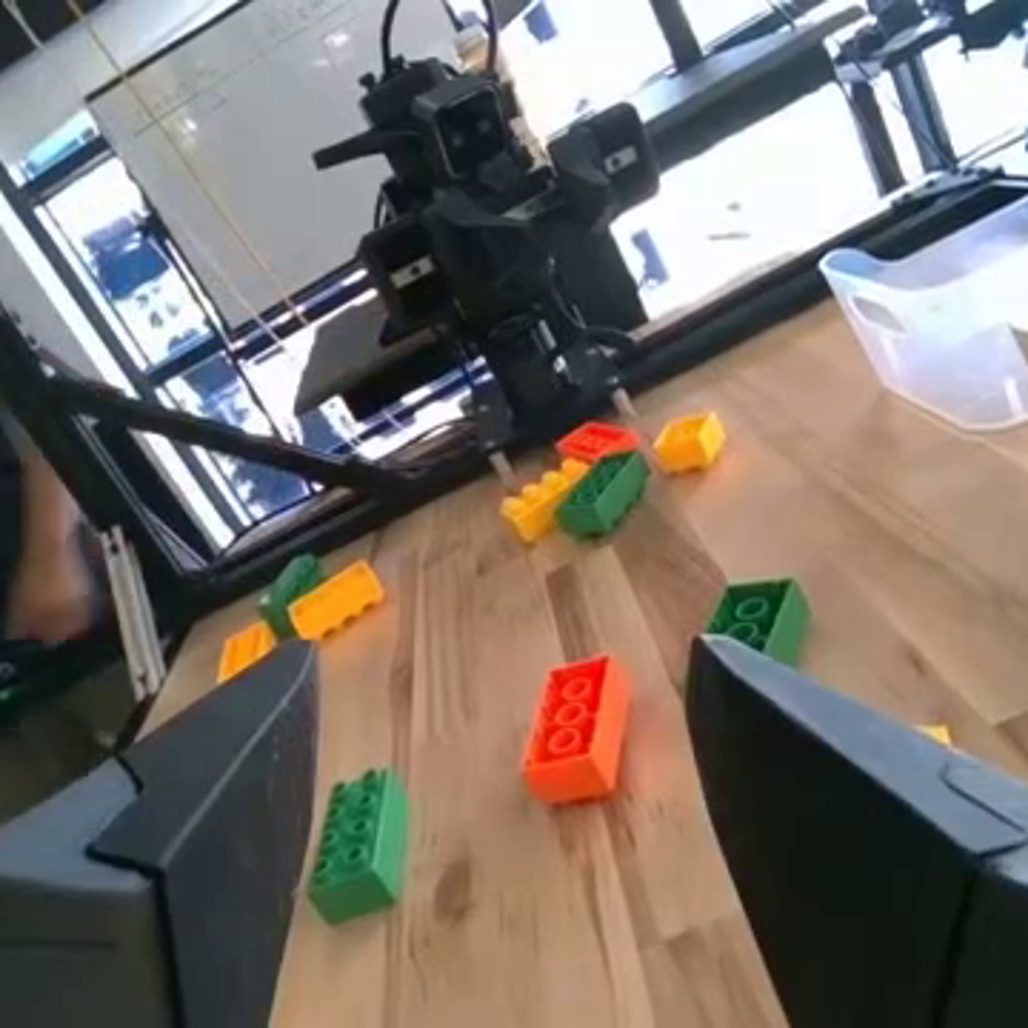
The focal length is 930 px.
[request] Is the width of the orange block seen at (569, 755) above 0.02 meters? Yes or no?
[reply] Yes
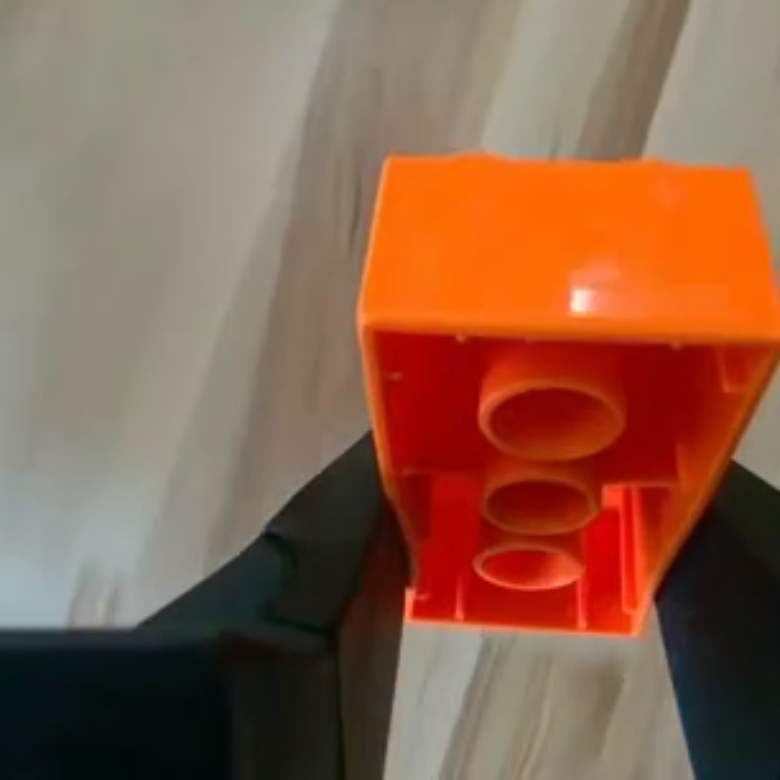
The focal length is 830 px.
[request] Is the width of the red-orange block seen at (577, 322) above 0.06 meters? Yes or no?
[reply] No
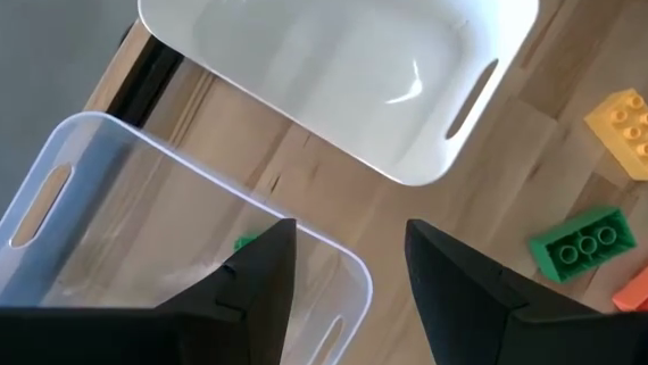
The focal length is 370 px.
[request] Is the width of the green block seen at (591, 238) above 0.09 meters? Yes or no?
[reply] No
